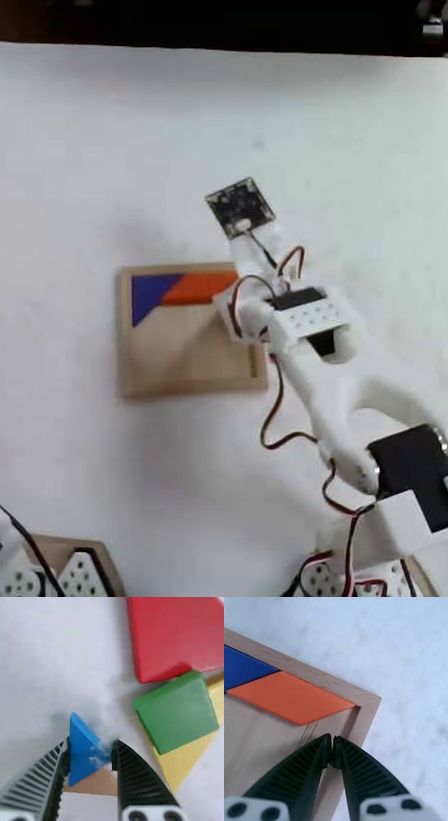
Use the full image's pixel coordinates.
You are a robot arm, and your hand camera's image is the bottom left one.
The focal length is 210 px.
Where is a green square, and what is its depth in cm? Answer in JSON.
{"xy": [176, 711], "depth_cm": 10.8}
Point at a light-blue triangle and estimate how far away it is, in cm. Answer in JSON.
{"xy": [80, 753], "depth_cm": 11.6}
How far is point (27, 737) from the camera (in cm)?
13.2
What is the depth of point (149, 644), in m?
0.10
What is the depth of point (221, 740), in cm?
13.9
